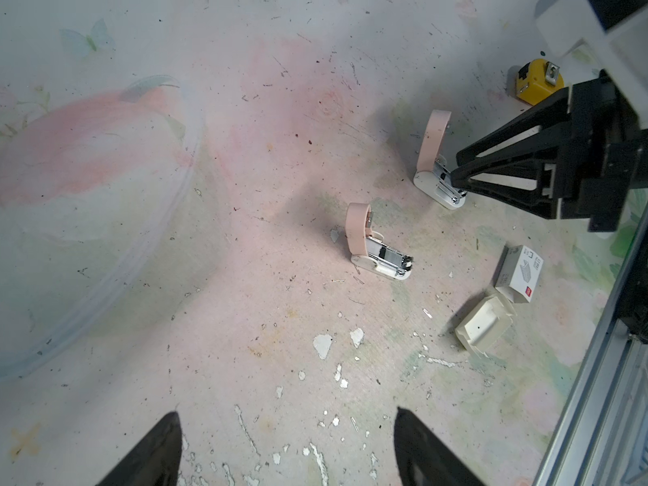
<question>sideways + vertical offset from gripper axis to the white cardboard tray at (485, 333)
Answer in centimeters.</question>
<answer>It's 20.9 centimeters right and 9.9 centimeters down in the gripper's frame.</answer>
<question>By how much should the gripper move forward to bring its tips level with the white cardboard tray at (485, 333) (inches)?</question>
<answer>6.3 inches along the approach axis.</answer>
